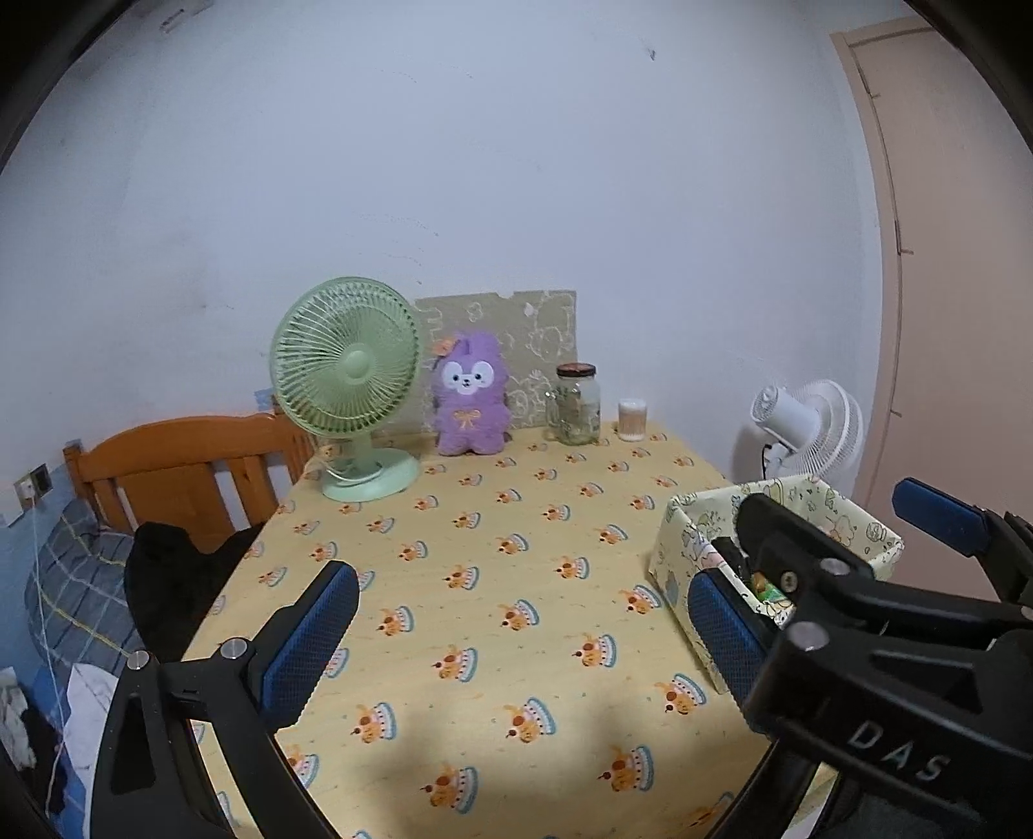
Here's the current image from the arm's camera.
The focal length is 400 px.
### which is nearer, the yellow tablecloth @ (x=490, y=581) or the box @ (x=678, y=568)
The box

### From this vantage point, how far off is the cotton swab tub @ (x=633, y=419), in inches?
About 28.5 in

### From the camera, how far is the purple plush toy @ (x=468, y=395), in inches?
About 26.9 in

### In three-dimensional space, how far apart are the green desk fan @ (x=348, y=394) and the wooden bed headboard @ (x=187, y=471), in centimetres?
About 62.6 cm

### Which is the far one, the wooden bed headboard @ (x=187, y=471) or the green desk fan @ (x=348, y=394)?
The wooden bed headboard

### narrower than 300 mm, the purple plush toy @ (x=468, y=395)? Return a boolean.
True

